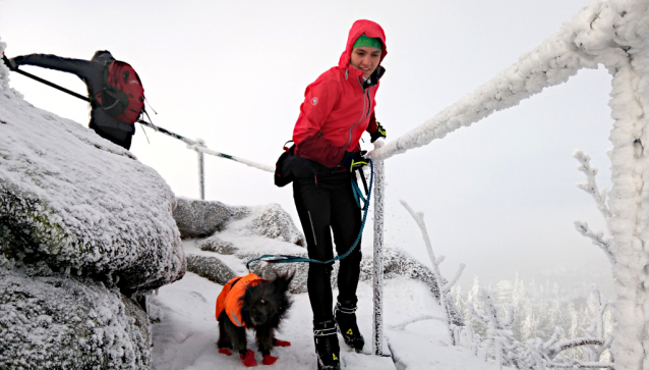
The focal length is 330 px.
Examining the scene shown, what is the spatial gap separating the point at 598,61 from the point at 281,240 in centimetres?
554

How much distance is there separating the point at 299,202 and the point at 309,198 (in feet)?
0.41

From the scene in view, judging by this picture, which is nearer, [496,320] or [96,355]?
[96,355]

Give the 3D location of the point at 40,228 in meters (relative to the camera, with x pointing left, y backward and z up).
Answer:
(1.11, -1.31, -0.17)

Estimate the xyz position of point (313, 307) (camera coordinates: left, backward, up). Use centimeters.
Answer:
(7, -223, -82)

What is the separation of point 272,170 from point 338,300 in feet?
6.82

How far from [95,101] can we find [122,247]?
2.74 meters

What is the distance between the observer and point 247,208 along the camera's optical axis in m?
6.62

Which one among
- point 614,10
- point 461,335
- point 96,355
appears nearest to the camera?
point 614,10

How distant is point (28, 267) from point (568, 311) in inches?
291

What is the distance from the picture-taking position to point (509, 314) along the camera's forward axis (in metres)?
2.09

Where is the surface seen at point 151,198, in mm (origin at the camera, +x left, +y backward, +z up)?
(1121, -2154, -85)

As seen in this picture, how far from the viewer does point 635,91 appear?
613 millimetres

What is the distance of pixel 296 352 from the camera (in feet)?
8.06

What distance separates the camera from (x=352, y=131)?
2.50m

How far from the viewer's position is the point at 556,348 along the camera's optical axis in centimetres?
196

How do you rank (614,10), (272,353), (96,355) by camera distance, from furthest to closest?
(272,353), (96,355), (614,10)

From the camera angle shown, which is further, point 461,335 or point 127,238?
point 461,335

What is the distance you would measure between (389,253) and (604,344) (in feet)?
12.3

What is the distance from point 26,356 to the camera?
43.1 inches

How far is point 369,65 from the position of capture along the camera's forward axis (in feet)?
7.81

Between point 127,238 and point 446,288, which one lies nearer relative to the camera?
point 127,238

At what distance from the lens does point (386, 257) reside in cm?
541
